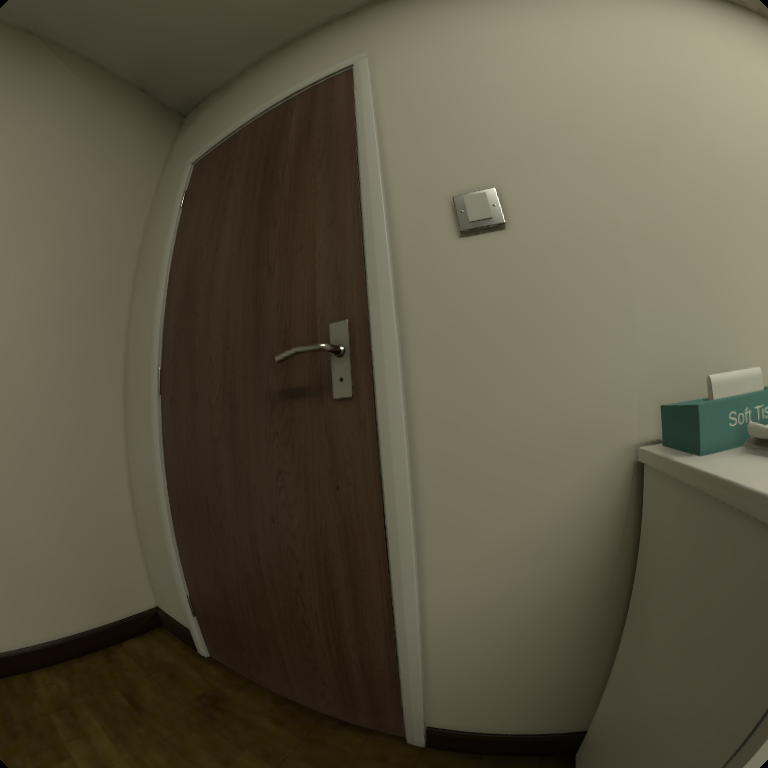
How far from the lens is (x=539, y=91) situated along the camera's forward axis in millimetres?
467

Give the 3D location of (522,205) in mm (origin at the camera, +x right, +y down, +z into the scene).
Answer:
(251, -323, 488)

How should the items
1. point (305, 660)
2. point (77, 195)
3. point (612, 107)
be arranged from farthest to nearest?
point (77, 195) → point (305, 660) → point (612, 107)

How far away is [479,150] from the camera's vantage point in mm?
524

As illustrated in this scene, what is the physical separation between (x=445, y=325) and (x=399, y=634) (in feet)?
1.98

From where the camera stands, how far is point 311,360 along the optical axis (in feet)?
2.11

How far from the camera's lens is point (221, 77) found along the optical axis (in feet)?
3.35

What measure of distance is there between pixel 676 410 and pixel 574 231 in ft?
1.11

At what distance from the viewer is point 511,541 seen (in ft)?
1.52

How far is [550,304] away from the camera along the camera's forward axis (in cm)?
46.6

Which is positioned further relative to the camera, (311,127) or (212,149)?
(212,149)

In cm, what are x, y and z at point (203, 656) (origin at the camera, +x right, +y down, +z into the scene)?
(-68.5, 103.4, 78.1)

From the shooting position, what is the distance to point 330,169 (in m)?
0.67

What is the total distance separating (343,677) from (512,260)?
3.260ft

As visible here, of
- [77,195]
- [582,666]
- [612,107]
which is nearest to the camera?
[582,666]

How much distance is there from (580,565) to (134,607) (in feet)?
5.14

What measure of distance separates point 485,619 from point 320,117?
1.29 metres

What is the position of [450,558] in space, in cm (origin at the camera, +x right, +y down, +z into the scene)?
(11.6, 30.4, 50.1)

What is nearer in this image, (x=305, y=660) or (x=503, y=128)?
(x=503, y=128)

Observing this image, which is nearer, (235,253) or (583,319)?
(583,319)

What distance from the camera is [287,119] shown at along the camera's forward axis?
776mm

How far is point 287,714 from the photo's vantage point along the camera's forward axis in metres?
0.57

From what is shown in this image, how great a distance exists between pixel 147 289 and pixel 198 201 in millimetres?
402
